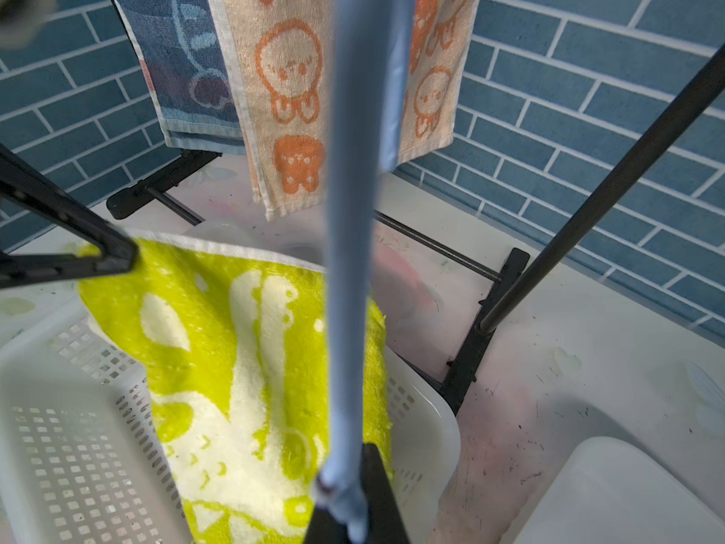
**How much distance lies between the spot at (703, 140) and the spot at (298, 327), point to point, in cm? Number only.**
47.2

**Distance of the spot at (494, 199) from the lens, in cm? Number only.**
54.3

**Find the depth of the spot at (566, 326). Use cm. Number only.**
43.0

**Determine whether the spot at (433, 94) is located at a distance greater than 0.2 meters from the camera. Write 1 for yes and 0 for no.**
1

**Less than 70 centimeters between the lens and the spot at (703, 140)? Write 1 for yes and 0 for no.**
1

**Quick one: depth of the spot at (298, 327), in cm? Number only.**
21.8

